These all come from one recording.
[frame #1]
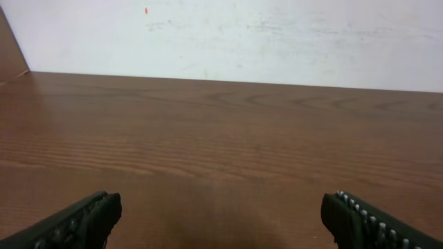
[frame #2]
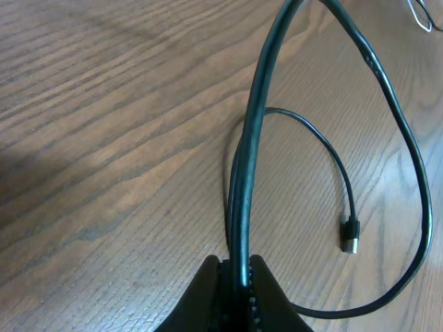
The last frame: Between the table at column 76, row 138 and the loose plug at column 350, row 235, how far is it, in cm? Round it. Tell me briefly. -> Just about 24 cm.
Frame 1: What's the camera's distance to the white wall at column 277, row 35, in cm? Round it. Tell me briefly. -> Approximately 55 cm.
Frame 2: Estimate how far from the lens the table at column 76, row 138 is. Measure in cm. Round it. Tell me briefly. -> Roughly 19 cm from the viewpoint.
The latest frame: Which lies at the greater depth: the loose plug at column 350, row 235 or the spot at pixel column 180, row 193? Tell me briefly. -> the loose plug at column 350, row 235
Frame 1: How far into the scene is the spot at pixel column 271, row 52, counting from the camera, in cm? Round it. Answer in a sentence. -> The spot at pixel column 271, row 52 sits about 57 cm away.
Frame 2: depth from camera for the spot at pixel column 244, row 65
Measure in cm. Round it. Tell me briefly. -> Estimated at 29 cm.
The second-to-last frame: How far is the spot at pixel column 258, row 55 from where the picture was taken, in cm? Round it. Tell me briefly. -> About 58 cm.
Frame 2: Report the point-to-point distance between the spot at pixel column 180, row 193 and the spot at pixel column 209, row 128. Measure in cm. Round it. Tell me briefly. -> Close to 6 cm.
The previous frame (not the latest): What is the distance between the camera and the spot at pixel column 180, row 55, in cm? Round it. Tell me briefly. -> Depth: 59 cm.
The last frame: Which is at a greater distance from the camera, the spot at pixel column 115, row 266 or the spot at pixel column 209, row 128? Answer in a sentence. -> The spot at pixel column 209, row 128 is further.
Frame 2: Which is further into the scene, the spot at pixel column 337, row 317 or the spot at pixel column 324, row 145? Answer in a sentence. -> The spot at pixel column 324, row 145 is further away.
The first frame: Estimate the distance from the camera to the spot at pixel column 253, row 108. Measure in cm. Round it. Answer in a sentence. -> That's 50 cm.
